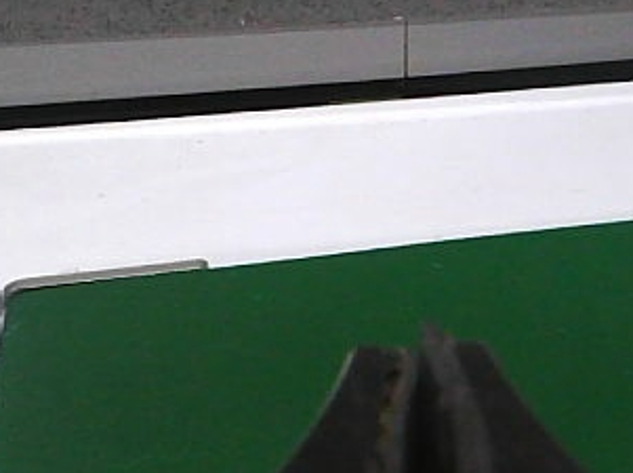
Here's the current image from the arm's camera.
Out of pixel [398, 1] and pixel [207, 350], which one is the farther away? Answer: Probably pixel [398, 1].
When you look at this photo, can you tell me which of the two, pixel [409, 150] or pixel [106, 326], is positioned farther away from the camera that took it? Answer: That would be pixel [409, 150].
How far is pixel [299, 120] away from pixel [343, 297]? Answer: My estimate is 20.9 cm.
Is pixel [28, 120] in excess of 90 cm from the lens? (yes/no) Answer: no
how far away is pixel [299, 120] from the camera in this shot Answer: 59.1 cm from the camera.
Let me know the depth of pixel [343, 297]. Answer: It's 40.4 cm away.
